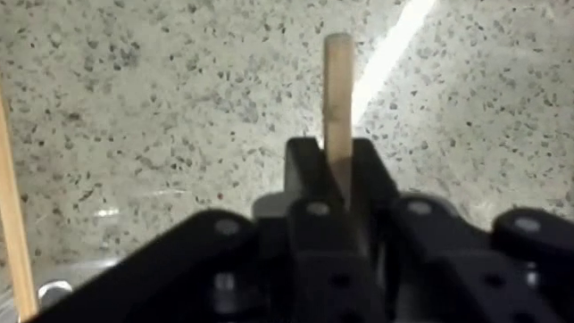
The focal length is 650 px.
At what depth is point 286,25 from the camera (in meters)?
0.280

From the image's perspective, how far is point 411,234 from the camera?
0.126m

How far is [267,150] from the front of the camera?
291 millimetres

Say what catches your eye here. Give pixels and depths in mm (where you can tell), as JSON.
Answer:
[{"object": "worktop", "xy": [142, 14], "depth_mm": 263}, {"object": "wooden stick", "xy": [339, 85]}]

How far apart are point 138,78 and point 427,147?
0.136 metres

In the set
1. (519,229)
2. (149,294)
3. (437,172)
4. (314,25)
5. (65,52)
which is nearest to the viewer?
(149,294)

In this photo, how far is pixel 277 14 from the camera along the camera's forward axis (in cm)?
27.7

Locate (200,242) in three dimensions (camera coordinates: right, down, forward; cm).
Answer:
(-1.5, 1.4, 11.5)

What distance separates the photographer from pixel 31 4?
25.0 cm

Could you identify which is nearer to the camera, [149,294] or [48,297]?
[149,294]

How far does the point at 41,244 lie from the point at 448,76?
0.641 ft

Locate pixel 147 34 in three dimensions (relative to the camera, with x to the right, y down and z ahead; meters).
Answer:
(-0.058, -0.053, 0.265)

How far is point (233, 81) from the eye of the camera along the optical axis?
27.9cm

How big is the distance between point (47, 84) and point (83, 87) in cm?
1.4

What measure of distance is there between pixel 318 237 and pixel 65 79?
6.94 inches

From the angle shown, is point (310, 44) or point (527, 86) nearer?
point (310, 44)

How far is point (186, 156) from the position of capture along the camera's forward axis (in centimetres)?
28.2

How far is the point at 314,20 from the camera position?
0.282m
